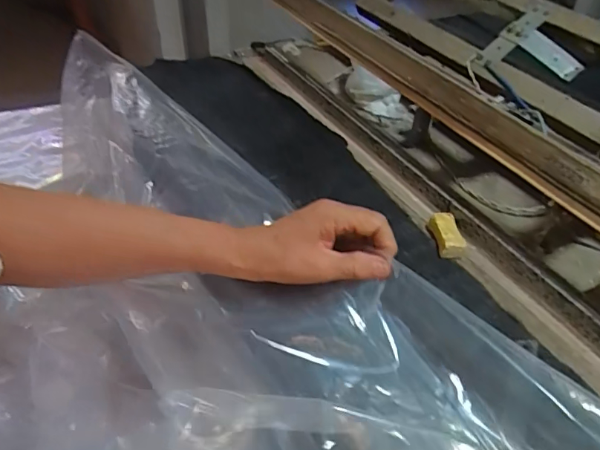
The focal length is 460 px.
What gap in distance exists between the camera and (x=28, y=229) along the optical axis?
0.375 metres

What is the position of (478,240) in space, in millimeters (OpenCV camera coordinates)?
(177, 15, 451)

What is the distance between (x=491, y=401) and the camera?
33.5 cm

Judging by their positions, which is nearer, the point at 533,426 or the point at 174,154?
the point at 533,426

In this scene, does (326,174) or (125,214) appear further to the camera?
(326,174)

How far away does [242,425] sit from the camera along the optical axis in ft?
0.937

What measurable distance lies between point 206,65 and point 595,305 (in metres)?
0.568

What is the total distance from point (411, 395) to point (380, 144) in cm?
30.3

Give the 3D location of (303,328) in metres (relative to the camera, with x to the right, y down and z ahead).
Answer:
(0.003, 0.080, 0.356)

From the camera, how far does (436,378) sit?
341 mm

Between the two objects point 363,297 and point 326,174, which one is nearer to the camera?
point 363,297

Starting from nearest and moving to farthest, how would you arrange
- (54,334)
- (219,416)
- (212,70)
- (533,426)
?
1. (219,416)
2. (533,426)
3. (54,334)
4. (212,70)

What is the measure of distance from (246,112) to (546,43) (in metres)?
0.406

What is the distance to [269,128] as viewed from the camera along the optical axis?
574 mm

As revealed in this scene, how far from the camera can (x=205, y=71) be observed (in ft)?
2.151

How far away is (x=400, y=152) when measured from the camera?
533mm

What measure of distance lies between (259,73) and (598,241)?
0.508m

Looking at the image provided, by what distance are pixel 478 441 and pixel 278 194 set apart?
0.957 ft

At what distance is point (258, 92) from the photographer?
0.643 meters

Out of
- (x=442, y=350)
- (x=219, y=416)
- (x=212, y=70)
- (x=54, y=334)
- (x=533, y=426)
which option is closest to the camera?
(x=219, y=416)

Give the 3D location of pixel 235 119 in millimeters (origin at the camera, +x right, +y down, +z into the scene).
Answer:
(-82, -133, 593)

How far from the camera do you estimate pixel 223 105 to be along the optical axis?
61.0 centimetres

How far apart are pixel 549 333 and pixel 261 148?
36.0 centimetres
